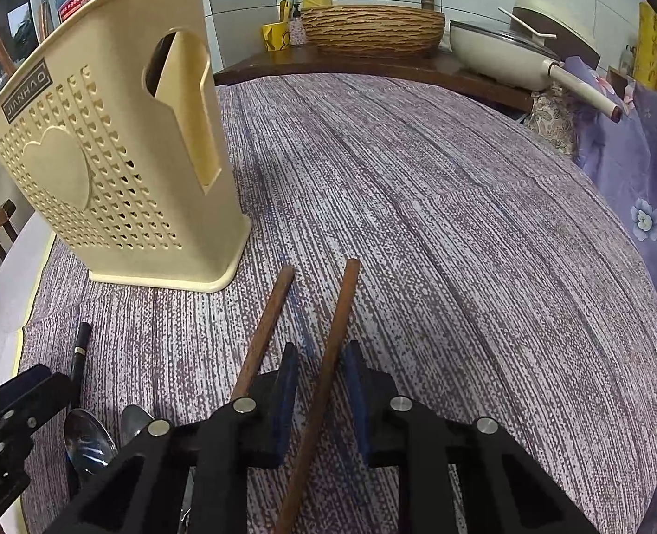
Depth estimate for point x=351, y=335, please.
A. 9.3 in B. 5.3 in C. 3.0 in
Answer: B
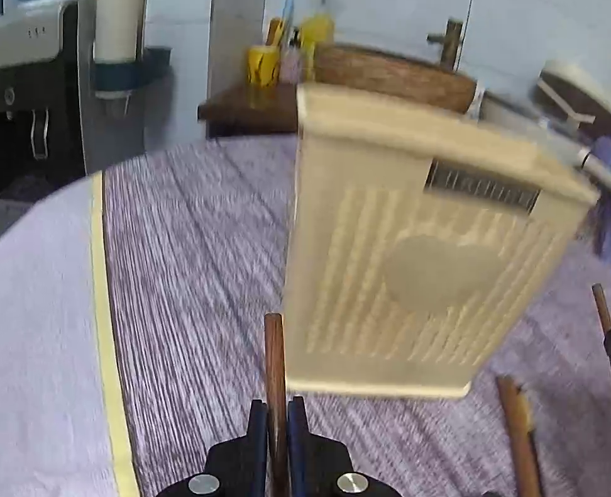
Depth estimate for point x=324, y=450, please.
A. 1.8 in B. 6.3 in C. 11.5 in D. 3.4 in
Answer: D
